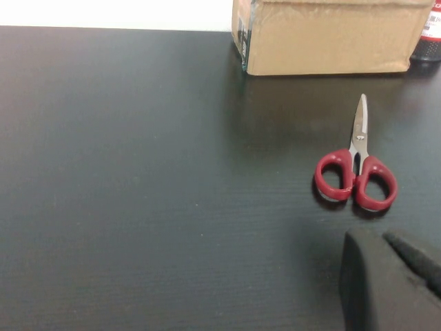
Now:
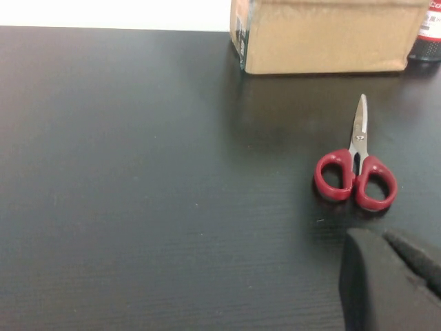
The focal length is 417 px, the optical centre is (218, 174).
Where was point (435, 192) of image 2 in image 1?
[437, 194]
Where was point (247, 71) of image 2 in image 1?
[248, 72]
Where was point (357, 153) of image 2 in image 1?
[358, 153]
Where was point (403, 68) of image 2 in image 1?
[406, 69]
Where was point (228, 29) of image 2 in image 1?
[230, 29]
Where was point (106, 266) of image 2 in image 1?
[105, 266]
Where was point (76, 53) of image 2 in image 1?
[78, 53]
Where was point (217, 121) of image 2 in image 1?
[218, 121]
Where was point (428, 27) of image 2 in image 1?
[428, 27]
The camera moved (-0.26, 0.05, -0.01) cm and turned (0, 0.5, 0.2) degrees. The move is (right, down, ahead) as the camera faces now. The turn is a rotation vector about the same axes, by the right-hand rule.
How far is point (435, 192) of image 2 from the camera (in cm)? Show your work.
In image 1: (437, 194)
Lens distortion: small
Without the rotation = (437, 194) rotated by (0, -0.5, -0.2) degrees = (432, 193)
Shift in x = 432 − 435 = -3 px, too small to triangulate
Depth ≈ 34.6 cm
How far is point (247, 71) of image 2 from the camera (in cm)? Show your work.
In image 1: (248, 72)
Lens distortion: small
Without the rotation = (248, 72) rotated by (0, -0.5, -0.2) degrees = (244, 72)
Shift in x = 244 − 247 = -3 px, too small to triangulate
Depth ≈ 47.0 cm
